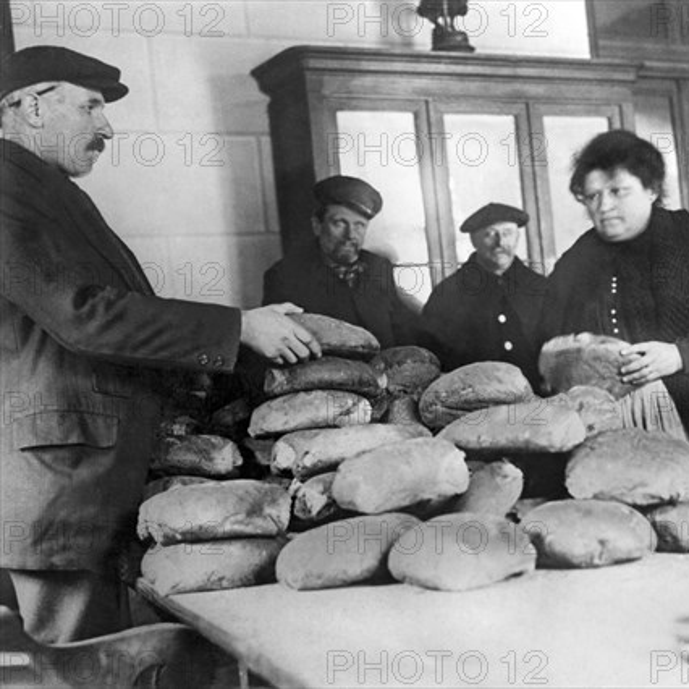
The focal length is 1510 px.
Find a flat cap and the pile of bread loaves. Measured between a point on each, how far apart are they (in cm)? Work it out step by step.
Flat cap: pixel (350, 194), depth ≈ 399.0 cm
Pile of bread loaves: pixel (429, 477), depth ≈ 368.4 cm
Gap in the image plane ≈ 75.5 cm
Depth gap = 399.0 − 368.4 = 30.6 cm
Total distance = √(gap in the image plane² + depth gap²) = √(75.5² + 30.6²) = 81.5 cm
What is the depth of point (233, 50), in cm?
390.4
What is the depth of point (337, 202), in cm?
398.4
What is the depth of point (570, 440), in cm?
380.4
